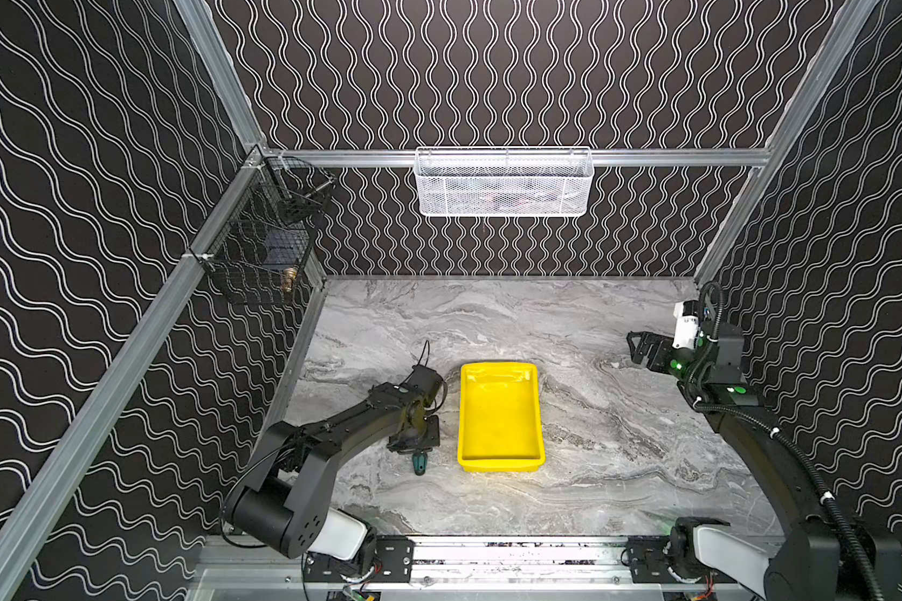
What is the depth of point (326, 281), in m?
1.249
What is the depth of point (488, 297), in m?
1.184
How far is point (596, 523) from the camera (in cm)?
80.8
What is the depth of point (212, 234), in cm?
75.3
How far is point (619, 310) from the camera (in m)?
1.157
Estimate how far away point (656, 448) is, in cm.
90.3
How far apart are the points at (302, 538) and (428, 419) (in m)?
0.395
